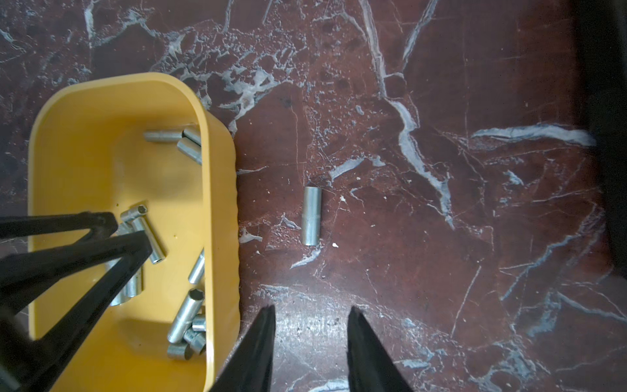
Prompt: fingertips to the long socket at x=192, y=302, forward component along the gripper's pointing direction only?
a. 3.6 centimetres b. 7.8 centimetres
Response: b. 7.8 centimetres

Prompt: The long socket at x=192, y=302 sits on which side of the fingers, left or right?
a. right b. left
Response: b. left

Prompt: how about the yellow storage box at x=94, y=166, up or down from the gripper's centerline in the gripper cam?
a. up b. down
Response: a. up

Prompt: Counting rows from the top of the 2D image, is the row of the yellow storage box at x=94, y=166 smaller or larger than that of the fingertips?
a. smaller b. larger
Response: a. smaller

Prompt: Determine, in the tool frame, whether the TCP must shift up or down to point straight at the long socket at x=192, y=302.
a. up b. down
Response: b. down

